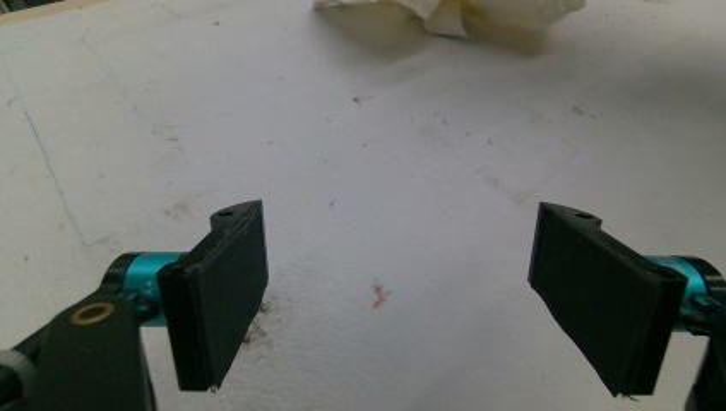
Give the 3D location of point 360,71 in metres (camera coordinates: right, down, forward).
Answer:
(-0.002, -0.097, 0.268)

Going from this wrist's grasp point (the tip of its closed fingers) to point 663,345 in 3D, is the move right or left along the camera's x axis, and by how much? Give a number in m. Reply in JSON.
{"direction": "right", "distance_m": 0.045}

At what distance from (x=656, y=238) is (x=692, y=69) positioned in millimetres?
190

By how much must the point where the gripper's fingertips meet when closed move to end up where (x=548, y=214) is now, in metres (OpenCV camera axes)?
(0.039, -0.005, -0.016)

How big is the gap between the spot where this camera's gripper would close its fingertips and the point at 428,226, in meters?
0.07

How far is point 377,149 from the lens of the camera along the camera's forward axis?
217 mm

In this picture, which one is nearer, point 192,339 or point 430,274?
point 192,339

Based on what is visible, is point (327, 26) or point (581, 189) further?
point (327, 26)

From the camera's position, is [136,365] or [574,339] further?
[574,339]

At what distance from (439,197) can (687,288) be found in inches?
5.05

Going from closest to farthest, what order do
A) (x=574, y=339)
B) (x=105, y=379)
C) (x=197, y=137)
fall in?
1. (x=105, y=379)
2. (x=574, y=339)
3. (x=197, y=137)

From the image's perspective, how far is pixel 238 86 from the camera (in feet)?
0.83

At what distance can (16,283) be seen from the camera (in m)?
0.16

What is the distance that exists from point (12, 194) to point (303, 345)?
0.17m

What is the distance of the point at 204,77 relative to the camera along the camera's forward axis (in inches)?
10.14

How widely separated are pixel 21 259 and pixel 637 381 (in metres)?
0.23

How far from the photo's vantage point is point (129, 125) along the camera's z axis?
22.4 centimetres

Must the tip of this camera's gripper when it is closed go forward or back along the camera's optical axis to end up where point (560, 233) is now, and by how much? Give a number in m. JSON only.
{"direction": "back", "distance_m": 0.022}

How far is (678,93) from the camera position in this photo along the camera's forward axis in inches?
10.32

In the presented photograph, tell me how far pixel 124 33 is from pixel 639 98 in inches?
15.37

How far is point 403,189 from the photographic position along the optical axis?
0.20m

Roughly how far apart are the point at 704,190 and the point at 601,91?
0.10 m

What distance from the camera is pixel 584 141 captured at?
227 mm

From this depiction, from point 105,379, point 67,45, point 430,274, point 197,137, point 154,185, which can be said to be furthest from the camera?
point 67,45

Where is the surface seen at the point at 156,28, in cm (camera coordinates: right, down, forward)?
(-16.8, -14.4, 30.0)

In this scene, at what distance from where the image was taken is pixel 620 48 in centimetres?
30.0

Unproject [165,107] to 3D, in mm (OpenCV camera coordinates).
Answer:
(-127, -63, 237)
